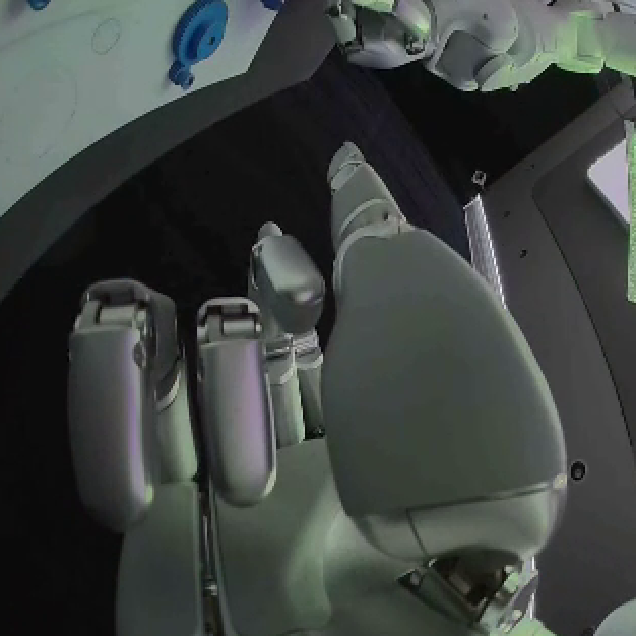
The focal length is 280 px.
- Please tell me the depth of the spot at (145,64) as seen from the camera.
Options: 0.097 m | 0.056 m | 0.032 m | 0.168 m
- 0.168 m
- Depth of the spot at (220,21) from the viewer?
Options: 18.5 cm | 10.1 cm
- 18.5 cm
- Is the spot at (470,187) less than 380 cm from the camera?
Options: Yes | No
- Yes
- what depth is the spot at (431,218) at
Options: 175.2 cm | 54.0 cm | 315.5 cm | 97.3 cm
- 175.2 cm
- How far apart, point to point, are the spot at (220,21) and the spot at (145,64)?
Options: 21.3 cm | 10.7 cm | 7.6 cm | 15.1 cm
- 7.6 cm
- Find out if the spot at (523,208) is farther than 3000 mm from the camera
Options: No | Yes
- No
